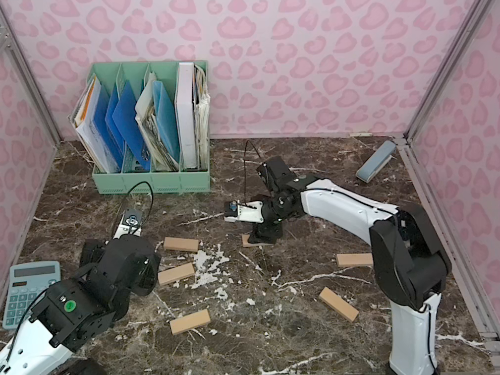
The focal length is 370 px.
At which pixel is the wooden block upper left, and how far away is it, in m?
(185, 244), 0.986 m
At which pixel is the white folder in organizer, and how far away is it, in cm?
(186, 111), 96.1 cm
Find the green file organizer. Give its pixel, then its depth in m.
(139, 127), 0.973 m
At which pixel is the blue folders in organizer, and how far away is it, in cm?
(119, 126), 100.8 cm
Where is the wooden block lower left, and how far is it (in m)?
(200, 318), 0.858 m
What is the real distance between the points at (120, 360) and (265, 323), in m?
0.331
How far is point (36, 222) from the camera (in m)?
1.038
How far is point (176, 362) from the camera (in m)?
0.805
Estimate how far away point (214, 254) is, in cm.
96.8
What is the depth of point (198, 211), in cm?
105.2
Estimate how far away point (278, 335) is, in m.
0.839
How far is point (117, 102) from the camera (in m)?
1.014
